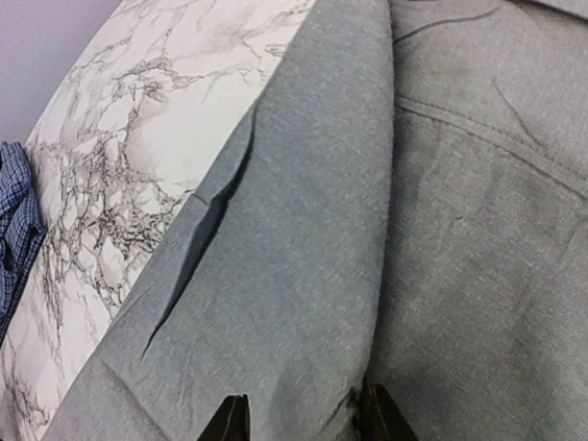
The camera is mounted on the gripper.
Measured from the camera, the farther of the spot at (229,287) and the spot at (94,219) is the spot at (94,219).
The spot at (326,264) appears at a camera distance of 12.8cm.
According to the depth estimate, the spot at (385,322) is 11.7cm from the camera.
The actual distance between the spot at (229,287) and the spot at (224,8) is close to 24.0cm.
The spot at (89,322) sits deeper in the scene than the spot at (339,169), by 6.8cm.
